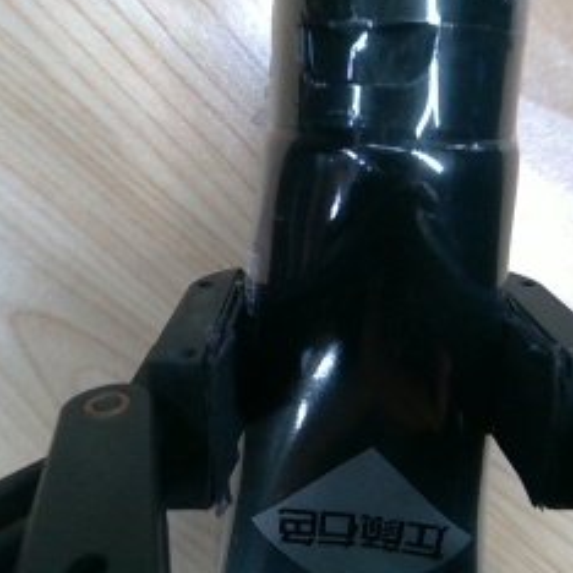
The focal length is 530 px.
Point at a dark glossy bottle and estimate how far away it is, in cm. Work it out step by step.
Pixel: (378, 260)
Endpoints: (251, 268), (497, 291)
Size in the image = √((497 − 251)² + (291 − 268)²) = 247 px
True size ≈ 3.6 cm
Depth = focal length × true size / size in the image = 530 × 3.6 / 247 = 7.7 cm
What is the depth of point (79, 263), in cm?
12.3
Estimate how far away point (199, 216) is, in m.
0.123
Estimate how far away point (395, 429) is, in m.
0.074
